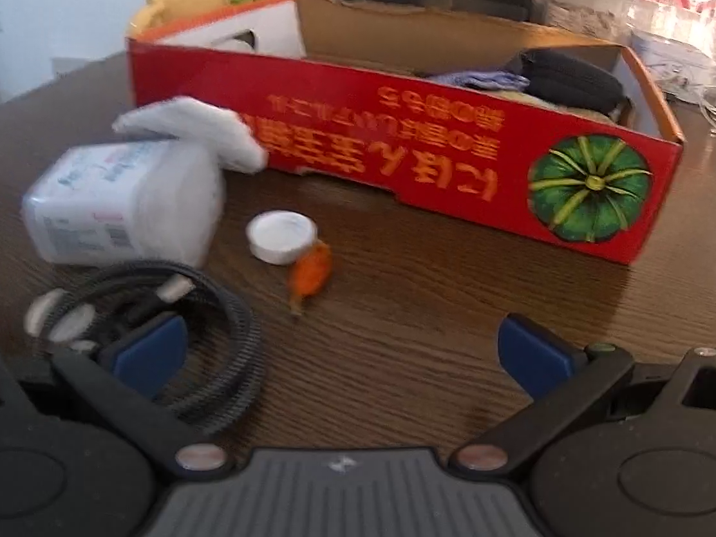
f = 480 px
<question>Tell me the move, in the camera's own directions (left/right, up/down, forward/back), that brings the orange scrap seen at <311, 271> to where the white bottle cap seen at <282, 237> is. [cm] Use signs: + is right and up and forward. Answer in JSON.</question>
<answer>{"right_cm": -1.5, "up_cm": 1.3, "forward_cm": 1.9}</answer>
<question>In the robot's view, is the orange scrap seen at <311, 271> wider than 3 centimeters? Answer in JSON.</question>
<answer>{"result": false}</answer>
